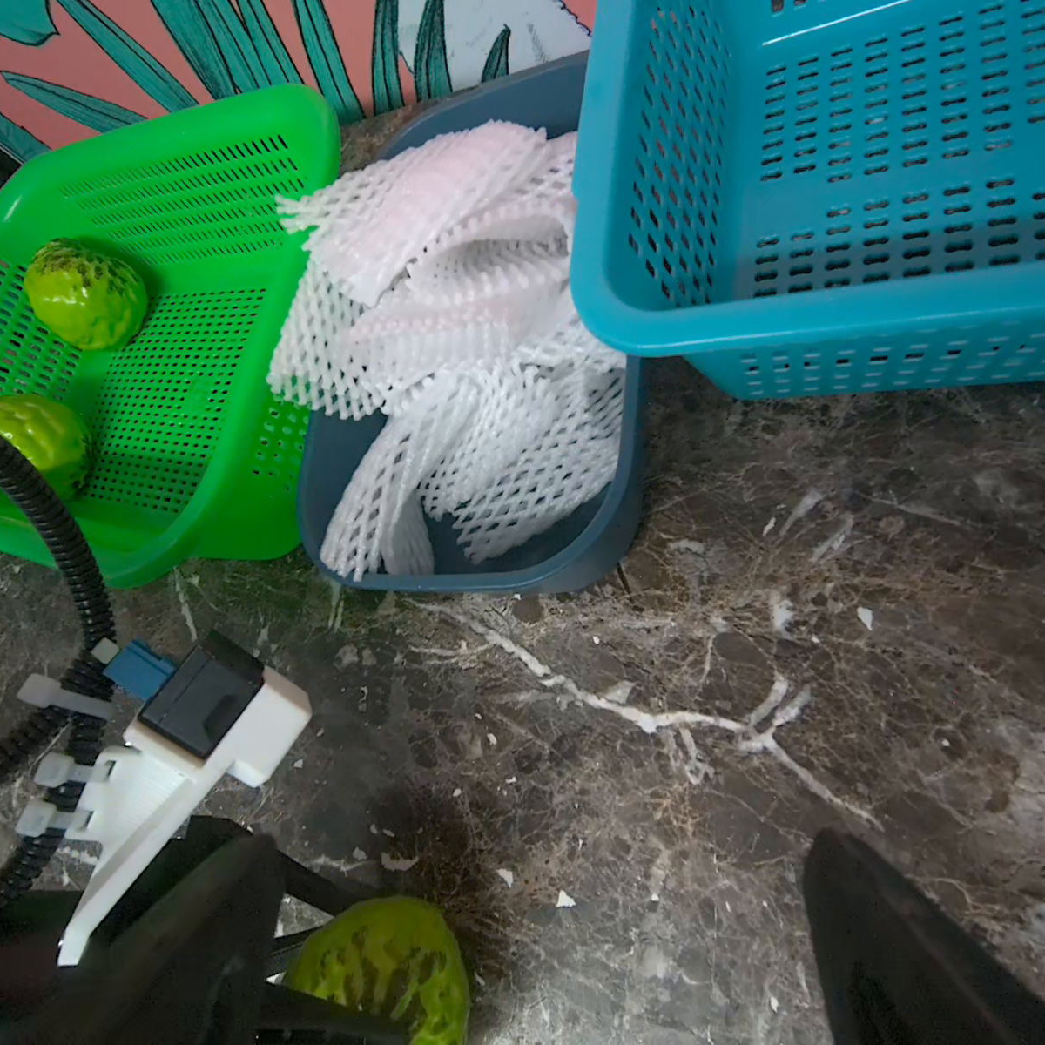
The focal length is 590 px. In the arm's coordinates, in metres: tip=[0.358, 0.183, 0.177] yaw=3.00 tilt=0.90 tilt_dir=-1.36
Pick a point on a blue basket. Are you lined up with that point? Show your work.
Blue basket: pixel (914, 193)
Going straight down, the gripper lands at: (697, 819)
Error right in the picture ≈ 0.121 m
Error up in the picture ≈ 0.243 m
Picture right, in the arm's axes = (cos(yaw), sin(yaw)) = (cos(3.00), sin(3.00)) = (-0.990, 0.141)
Picture up, in the arm's axes = (-sin(yaw), cos(yaw)) = (-0.141, -0.990)
Move = error right × picture right + error up × picture up = 0.121 × (-0.990, 0.141) + 0.243 × (-0.141, -0.990) = (-0.154, -0.224) m
Goal = tip + move = (0.358, 0.183) + (-0.154, -0.224) = (0.204, -0.041) m
Length of the move = √((-0.154)² + (-0.224)²) = 0.272 m
Lined up (within 0.02 m)? 0.272 ≥ 0.02, so no
